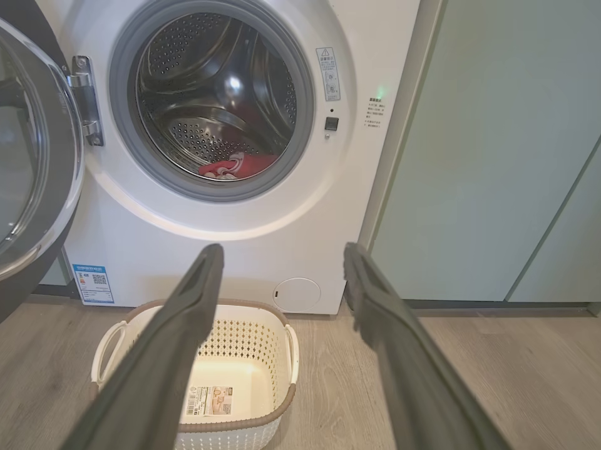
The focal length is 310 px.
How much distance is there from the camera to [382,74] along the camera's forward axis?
0.47 meters

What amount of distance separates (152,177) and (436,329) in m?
0.77

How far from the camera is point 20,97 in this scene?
339 millimetres

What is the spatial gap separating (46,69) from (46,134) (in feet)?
0.32

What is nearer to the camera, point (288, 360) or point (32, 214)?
point (32, 214)

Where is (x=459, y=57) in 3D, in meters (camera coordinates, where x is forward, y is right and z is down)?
(0.478, 0.251, -0.266)

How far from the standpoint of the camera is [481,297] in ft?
2.61

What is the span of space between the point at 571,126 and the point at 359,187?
0.42 metres

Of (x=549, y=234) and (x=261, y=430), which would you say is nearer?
(x=261, y=430)

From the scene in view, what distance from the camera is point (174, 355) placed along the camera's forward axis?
0.07 meters

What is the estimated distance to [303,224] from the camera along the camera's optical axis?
0.61 metres

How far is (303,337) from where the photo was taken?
72.3 centimetres

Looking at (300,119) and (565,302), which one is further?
(565,302)

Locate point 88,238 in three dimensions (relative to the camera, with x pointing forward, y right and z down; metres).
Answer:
(0.591, -0.419, 0.027)

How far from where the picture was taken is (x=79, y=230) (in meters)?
0.58

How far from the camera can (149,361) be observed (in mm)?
69

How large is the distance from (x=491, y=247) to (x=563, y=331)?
1.404 ft
